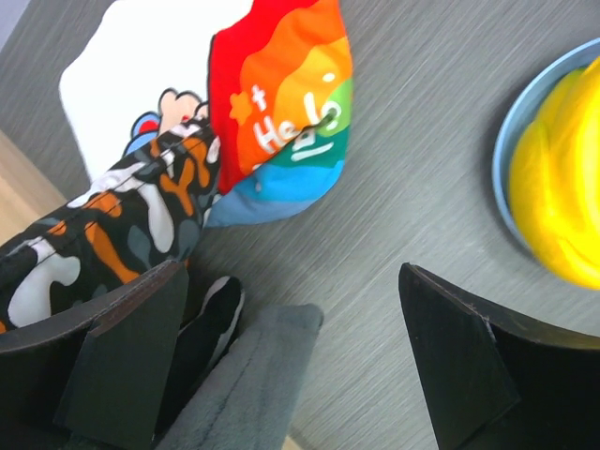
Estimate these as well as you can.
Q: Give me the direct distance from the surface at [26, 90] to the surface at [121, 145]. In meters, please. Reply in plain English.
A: Straight line: 0.16 meters.
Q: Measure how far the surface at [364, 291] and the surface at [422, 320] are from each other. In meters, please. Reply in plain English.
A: Approximately 0.25 meters.
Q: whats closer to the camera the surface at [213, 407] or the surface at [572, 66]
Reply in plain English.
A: the surface at [213, 407]
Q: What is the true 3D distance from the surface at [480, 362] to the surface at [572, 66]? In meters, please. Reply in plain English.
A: Close to 0.32 meters.
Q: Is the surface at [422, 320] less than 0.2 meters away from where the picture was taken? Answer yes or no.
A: Yes.
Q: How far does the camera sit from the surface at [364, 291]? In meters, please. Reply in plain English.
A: Somewhere near 0.37 meters.
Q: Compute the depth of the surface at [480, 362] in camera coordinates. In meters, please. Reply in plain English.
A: Around 0.09 meters.
